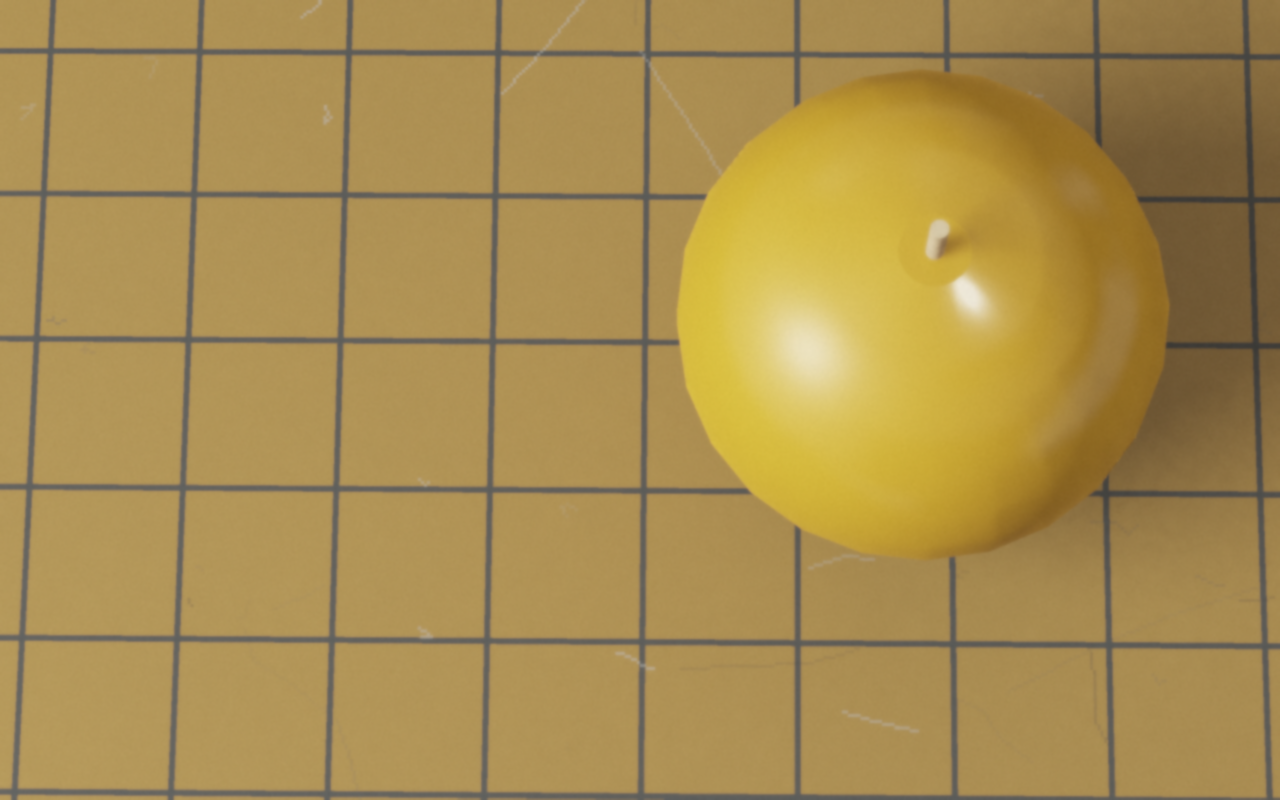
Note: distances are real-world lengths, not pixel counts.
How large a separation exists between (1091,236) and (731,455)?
0.196ft

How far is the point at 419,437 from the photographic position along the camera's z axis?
1.963 ft

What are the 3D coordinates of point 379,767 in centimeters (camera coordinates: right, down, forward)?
(-3.8, 5.4, 58.6)

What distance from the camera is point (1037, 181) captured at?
1.785ft

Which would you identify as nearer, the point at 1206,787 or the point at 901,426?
the point at 901,426

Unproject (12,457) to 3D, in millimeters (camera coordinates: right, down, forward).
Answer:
(-94, 9, 598)

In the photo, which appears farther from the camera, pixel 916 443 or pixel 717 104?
pixel 717 104

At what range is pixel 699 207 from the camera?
607 mm

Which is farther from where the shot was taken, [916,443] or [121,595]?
[121,595]

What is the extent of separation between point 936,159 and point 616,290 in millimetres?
77

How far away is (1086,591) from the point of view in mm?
591

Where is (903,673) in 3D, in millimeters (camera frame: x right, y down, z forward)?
(39, 40, 589)

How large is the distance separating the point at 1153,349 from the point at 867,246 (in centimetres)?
4.5

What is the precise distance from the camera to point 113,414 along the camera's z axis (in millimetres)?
600

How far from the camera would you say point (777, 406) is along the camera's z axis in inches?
21.45

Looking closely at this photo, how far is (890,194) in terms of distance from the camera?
54.1 centimetres

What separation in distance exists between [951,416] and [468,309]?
0.314 ft

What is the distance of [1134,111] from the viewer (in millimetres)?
610

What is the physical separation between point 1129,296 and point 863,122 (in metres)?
0.044

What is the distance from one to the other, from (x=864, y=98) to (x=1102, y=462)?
61 millimetres

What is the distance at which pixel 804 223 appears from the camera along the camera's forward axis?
21.38 inches
